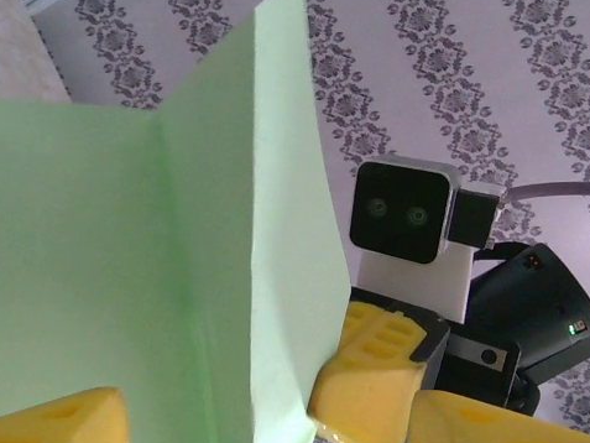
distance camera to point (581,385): 714 mm
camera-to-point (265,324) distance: 122 mm
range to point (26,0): 693 mm
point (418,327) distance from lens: 189 mm
